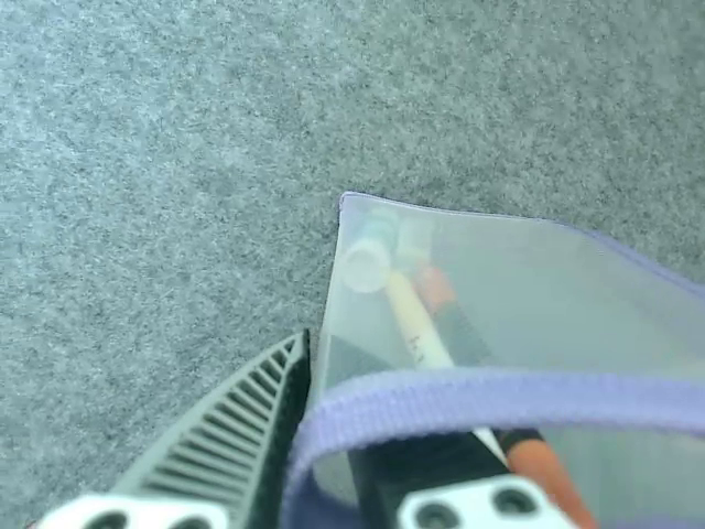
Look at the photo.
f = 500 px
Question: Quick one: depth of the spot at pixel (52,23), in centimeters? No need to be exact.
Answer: 25

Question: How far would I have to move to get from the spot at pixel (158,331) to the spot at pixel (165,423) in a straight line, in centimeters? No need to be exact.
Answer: 5

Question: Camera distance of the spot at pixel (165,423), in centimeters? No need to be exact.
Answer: 25

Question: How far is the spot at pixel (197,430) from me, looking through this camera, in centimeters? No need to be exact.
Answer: 10

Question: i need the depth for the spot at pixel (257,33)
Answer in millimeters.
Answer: 272

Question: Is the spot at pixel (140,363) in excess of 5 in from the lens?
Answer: yes

